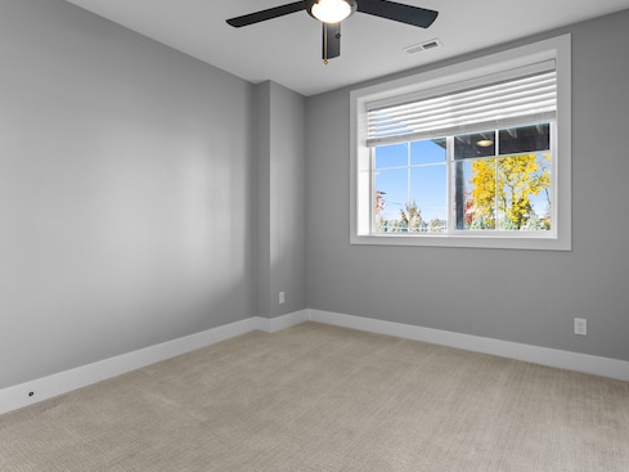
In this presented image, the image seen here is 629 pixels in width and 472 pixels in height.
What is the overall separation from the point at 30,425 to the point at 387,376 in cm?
218

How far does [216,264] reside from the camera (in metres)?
3.76

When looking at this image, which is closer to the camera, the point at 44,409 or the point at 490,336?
the point at 44,409

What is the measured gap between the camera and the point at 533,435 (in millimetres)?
2031

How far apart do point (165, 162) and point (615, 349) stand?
3.68 meters

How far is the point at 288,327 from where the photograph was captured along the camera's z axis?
13.8 feet

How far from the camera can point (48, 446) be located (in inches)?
77.6

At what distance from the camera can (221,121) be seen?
3782 mm

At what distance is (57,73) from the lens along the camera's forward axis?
2584 mm

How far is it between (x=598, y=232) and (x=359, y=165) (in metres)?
2.19

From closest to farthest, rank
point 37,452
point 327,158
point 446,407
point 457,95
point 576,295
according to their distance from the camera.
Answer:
point 37,452
point 446,407
point 576,295
point 457,95
point 327,158

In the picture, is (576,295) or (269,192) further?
(269,192)

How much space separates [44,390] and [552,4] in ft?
13.6

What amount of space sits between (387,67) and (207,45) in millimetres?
1629

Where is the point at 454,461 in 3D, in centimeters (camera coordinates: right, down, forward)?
(65, 104, 183)

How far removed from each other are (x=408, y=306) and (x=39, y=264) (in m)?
2.98

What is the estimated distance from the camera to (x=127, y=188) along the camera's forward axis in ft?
9.88

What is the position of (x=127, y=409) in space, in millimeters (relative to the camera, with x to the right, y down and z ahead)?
(-1101, 1026, 2373)

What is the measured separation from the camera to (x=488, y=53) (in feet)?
10.6

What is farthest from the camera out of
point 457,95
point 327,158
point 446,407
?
point 327,158

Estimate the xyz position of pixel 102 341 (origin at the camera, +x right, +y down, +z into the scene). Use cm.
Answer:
(-151, 75, 284)

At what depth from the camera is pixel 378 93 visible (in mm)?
3953

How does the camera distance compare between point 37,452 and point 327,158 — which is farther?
point 327,158
